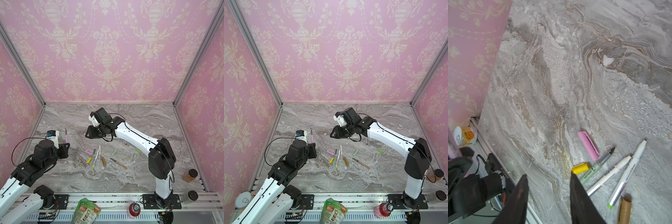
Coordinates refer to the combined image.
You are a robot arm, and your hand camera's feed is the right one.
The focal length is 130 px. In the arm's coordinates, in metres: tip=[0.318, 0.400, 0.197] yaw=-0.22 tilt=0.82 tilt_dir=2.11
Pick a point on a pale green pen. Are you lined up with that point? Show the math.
Pale green pen: pixel (590, 173)
Where the gripper would land if lowered vertically: (603, 144)
Gap right in the image ≈ -0.022 m
Gap up in the image ≈ -0.051 m
Image right, in the arm's axes = (cos(yaw), sin(yaw)) = (cos(-0.22), sin(-0.22)) = (0.976, -0.218)
Image up, in the arm's axes = (-sin(yaw), cos(yaw)) = (0.218, 0.976)
Move = gap right · image right + gap up · image up = -0.022 · (0.976, -0.218) + (-0.051) · (0.218, 0.976) = (-0.033, -0.045) m
New position = tip + move = (0.318, 0.400) + (-0.033, -0.045) = (0.285, 0.355) m
Length of the move = √((-0.033)² + (-0.045)²) = 0.056 m
Lined up (within 0.02 m)? 0.056 ≥ 0.02, so no
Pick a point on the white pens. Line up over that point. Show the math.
White pens: pixel (610, 173)
Where the gripper would land if lowered vertically: (603, 144)
Gap right in the image ≈ 0.010 m
Gap up in the image ≈ -0.047 m
Image right, in the arm's axes = (cos(yaw), sin(yaw)) = (cos(-0.22), sin(-0.22)) = (0.976, -0.218)
Image up, in the arm's axes = (-sin(yaw), cos(yaw)) = (0.218, 0.976)
Move = gap right · image right + gap up · image up = 0.010 · (0.976, -0.218) + (-0.047) · (0.218, 0.976) = (0.000, -0.048) m
New position = tip + move = (0.318, 0.400) + (0.000, -0.048) = (0.318, 0.352) m
Length of the move = √(0.000² + (-0.048)²) = 0.048 m
Lined up before moving (within 0.02 m)? 0.048 ≥ 0.02, so no
